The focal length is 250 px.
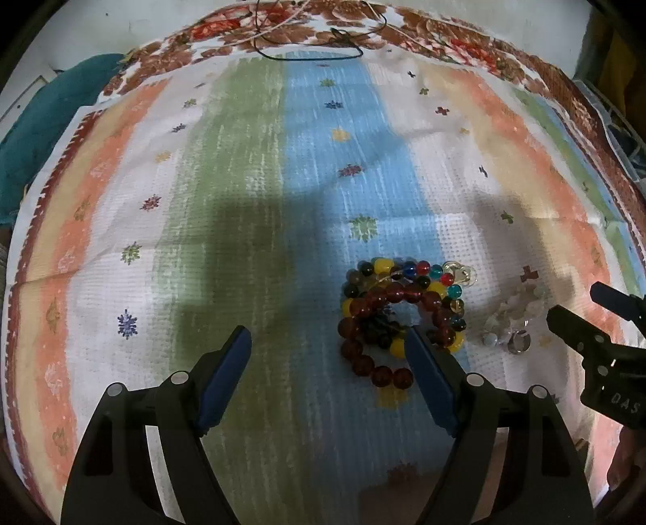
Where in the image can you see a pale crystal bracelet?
(519, 309)

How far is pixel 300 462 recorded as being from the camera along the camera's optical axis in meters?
0.113

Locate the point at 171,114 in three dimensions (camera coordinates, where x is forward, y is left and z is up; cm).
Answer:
(24.0, 21.1, 20.6)

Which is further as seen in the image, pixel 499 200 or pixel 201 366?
pixel 499 200

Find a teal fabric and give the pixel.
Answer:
(45, 121)

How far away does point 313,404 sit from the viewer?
0.429ft

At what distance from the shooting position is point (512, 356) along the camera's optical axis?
13.9 centimetres

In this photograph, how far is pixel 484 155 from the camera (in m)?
0.219

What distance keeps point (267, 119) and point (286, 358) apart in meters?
0.234

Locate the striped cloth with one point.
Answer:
[259,202]

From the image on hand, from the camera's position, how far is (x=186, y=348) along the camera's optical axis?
138 millimetres

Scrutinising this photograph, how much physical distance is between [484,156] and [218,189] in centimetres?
27.6

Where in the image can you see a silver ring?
(519, 343)

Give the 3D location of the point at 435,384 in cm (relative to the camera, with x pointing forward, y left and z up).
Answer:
(7.7, -3.9, -4.3)

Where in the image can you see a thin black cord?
[311,45]

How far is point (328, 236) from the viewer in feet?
0.572

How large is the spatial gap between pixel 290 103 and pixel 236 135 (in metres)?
0.077

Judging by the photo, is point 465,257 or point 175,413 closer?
point 175,413

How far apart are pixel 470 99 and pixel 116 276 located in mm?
511

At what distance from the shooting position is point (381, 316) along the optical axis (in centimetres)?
15.3

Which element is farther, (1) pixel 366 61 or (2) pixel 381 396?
(1) pixel 366 61

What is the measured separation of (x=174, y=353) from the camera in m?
0.135
